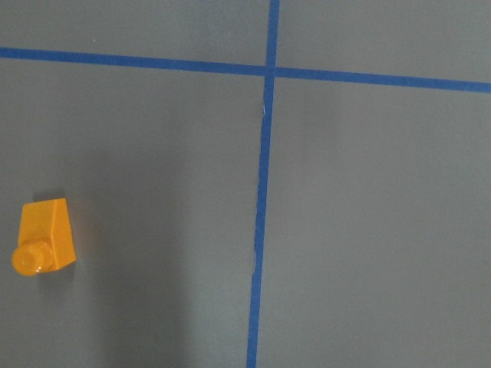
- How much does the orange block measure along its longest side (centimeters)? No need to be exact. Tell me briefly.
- 7cm or so.
